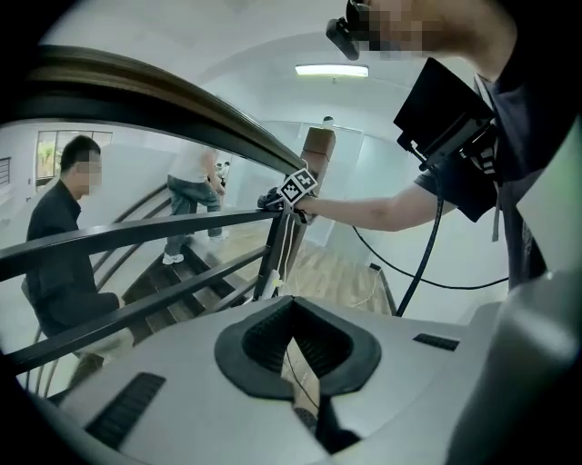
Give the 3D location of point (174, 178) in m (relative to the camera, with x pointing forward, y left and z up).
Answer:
(0.902, 0.980, 0.445)

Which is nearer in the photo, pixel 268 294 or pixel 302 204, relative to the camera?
pixel 302 204

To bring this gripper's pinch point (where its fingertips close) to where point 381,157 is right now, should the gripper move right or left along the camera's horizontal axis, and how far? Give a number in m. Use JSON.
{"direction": "right", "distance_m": 1.542}

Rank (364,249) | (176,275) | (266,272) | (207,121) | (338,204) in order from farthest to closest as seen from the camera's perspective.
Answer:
(364,249) → (176,275) → (266,272) → (338,204) → (207,121)

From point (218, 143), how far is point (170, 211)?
1627 millimetres

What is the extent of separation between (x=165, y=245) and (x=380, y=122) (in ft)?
11.91

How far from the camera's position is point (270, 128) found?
2596mm

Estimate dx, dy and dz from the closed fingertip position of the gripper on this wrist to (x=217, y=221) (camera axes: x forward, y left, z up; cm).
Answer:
(18.0, 17.5, 7.7)

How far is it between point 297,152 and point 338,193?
1145 mm

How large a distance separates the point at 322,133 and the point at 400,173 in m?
2.14

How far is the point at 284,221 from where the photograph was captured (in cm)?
61.0

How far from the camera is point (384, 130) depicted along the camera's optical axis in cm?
179.1

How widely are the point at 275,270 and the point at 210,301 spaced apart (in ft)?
2.59

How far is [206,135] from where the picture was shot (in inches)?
7.01

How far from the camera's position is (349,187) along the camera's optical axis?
2271mm

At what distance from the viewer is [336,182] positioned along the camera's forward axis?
233.8 centimetres

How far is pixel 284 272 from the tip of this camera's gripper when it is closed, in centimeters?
70.2

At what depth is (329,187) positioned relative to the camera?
241.5 cm

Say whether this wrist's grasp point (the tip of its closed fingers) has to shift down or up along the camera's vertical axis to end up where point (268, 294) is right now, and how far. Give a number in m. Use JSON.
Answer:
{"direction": "down", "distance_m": 0.288}

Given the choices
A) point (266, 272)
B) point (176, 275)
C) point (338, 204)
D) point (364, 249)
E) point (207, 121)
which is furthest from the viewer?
point (364, 249)

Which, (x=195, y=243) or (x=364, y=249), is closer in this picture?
(x=195, y=243)

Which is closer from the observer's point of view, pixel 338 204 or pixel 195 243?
pixel 338 204

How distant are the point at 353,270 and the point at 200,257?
7.097 ft

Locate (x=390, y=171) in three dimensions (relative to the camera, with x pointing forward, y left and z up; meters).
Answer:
(1.927, -1.690, 1.027)

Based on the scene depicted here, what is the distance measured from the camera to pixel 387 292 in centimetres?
161.5

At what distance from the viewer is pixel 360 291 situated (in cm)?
160.3

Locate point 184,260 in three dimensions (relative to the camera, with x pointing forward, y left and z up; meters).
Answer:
(1.320, 1.222, -0.331)
